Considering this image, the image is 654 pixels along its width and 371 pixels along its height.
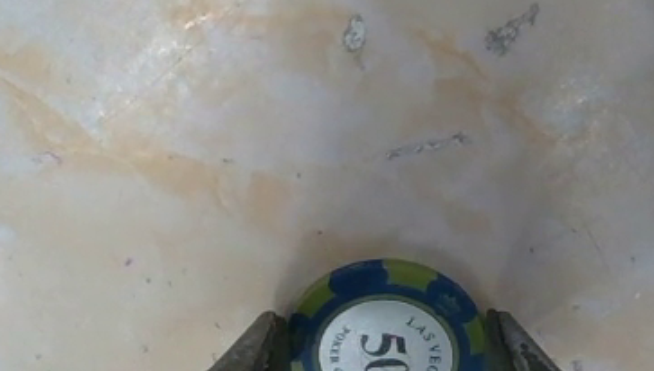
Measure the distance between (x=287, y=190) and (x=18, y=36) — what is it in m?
0.05

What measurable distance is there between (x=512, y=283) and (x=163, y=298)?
2.63 inches

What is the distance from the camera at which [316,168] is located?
13.9 cm

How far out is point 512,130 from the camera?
13.3 cm

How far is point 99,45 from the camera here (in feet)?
0.44

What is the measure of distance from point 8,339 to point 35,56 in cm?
5.9

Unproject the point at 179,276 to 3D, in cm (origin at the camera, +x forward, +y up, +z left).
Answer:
(15.0, -1.7, 2.7)

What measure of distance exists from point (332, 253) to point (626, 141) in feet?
0.18

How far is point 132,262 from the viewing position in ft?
0.49

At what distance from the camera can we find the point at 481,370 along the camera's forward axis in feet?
0.48

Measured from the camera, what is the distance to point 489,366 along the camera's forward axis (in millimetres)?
128

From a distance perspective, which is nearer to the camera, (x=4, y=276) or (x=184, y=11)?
(x=184, y=11)

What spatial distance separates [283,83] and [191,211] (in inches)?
1.18

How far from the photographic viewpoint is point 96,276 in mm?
152

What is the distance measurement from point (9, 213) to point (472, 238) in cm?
8.5

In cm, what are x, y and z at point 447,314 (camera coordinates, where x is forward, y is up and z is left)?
(14.3, -2.4, -2.3)

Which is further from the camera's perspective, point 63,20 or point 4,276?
point 4,276

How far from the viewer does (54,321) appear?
0.516 feet

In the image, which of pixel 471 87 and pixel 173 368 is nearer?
pixel 471 87

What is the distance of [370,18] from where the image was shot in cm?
12.8

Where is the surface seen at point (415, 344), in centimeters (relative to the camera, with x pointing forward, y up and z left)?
(14.6, -3.0, -1.7)
